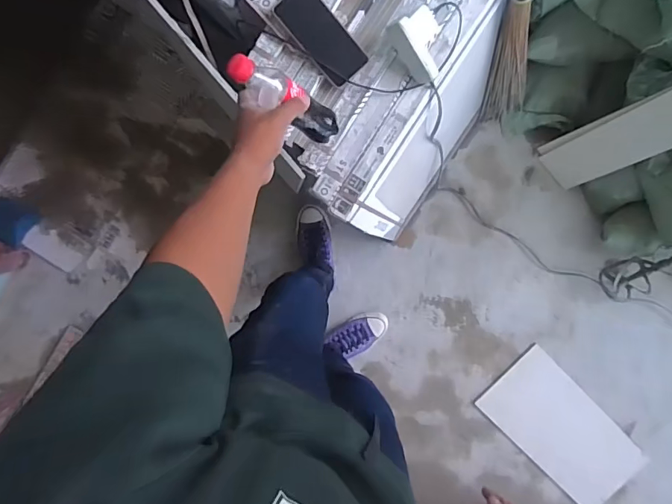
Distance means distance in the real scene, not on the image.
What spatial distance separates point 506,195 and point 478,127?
22.6 centimetres

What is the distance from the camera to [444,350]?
1.434m

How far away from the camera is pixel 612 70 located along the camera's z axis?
115.9cm

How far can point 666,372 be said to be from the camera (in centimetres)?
142.6

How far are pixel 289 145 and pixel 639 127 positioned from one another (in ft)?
3.123

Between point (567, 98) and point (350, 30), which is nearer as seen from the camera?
point (350, 30)

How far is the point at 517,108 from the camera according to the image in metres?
1.259

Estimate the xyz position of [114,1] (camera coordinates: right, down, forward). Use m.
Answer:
(-0.576, -0.655, 1.225)

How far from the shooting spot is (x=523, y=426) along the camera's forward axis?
1.468 m

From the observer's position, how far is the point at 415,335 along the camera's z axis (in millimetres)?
1430

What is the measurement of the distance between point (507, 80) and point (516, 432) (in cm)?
106.8

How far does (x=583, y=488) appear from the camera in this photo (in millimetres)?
1507

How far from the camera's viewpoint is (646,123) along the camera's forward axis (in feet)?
3.744

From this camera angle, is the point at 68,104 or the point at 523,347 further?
the point at 523,347

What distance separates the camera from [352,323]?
1390 mm

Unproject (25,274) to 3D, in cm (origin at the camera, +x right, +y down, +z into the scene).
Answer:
(-91.6, 6.5, 144.4)

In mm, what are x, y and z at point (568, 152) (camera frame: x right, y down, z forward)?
(680, -291, 1308)

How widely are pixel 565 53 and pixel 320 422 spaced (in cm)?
109.8

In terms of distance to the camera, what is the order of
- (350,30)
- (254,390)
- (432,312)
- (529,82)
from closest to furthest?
(254,390), (350,30), (529,82), (432,312)

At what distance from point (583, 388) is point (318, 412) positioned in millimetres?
1145

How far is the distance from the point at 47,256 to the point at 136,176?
34.9cm

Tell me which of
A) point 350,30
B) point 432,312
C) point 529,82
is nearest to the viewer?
point 350,30

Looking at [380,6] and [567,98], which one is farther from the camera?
[567,98]
